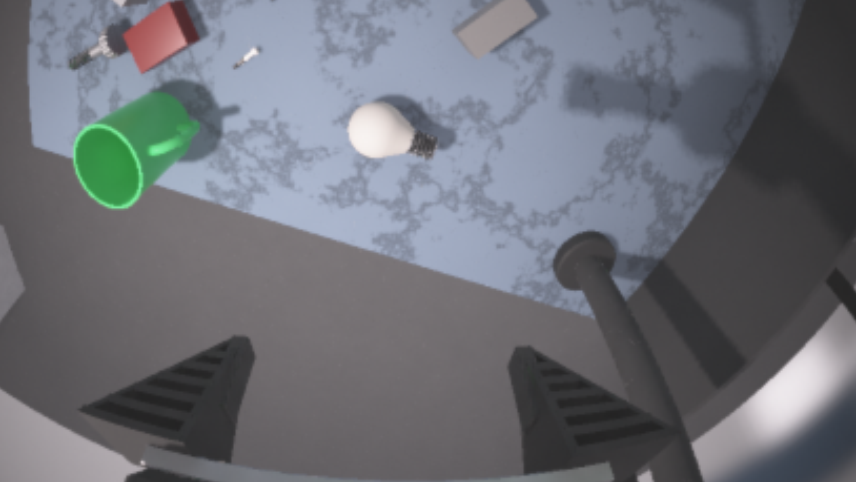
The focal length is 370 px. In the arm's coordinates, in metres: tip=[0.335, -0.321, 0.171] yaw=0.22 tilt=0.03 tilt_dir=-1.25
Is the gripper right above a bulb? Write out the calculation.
Bulb: pixel (388, 133)
Going straight down, the gripper lands at: (389, 111)
Error right in the picture: about -0.001 m
Error up in the picture: about -0.017 m
Picture right, in the arm's axes = (cos(yaw), sin(yaw)) = (cos(0.22), sin(0.22)) = (0.976, 0.218)
Picture up, in the arm's axes = (-sin(yaw), cos(yaw)) = (-0.218, 0.976)
Move = error right * picture right + error up * picture up = -0.001 * (0.976, 0.218) + (-0.017) * (-0.218, 0.976) = (0.003, -0.017) m
Target = tip + move = (0.335, -0.321) + (0.003, -0.017) = (0.338, -0.338) m
Distance to move = sqrt(0.003^2 + (-0.017)^2) = 0.017 m
Lined up (within 0.02 m)? 0.017 < 0.02, so yes
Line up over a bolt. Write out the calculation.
Bolt: pixel (108, 45)
Going straight down, the gripper lands at: (389, 111)
Error right in the picture: about -0.285 m
Error up in the picture: about 0.091 m
Picture right, in the arm's axes = (cos(yaw), sin(yaw)) = (cos(0.22), sin(0.22)) = (0.976, 0.218)
Picture up, in the arm's axes = (-sin(yaw), cos(yaw)) = (-0.218, 0.976)
Move = error right * picture right + error up * picture up = -0.285 * (0.976, 0.218) + 0.091 * (-0.218, 0.976) = (-0.298, 0.027) m
Target = tip + move = (0.335, -0.321) + (-0.298, 0.027) = (0.037, -0.294) m
Distance to move = sqrt((-0.298)^2 + 0.027^2) = 0.299 m
Lined up before the move (within 0.02 m)? 0.299 >= 0.02, so no
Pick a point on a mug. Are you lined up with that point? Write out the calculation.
Mug: pixel (139, 131)
Going straight down, the gripper lands at: (389, 111)
Error right in the picture: about -0.226 m
Error up in the picture: about 0.006 m (measured in the arm's xy plane; from this camera angle, the point appears below the landing spot)
Picture right, in the arm's axes = (cos(yaw), sin(yaw)) = (cos(0.22), sin(0.22)) = (0.976, 0.218)
Picture up, in the arm's axes = (-sin(yaw), cos(yaw)) = (-0.218, 0.976)
Move = error right * picture right + error up * picture up = -0.226 * (0.976, 0.218) + 0.006 * (-0.218, 0.976) = (-0.222, -0.043) m
Target = tip + move = (0.335, -0.321) + (-0.222, -0.043) = (0.113, -0.364) m
Distance to move = sqrt((-0.222)^2 + (-0.043)^2) = 0.226 m
Lined up (within 0.02 m)? 0.226 >= 0.02, so no
